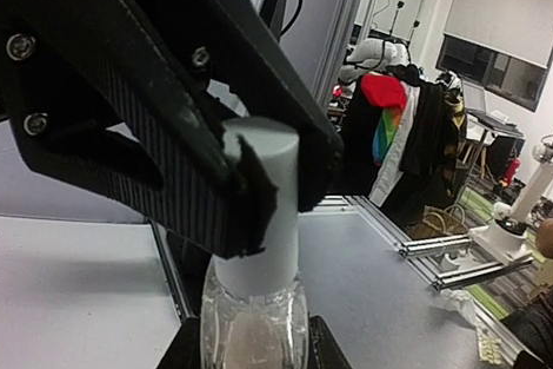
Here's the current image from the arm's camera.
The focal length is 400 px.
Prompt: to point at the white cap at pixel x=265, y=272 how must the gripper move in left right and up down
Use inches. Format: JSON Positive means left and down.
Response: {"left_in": 0.0, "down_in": -1.3}

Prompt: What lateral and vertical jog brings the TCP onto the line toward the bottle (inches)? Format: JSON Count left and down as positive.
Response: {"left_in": 0.0, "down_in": -0.9}

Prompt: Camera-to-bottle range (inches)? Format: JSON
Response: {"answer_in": 2.8}

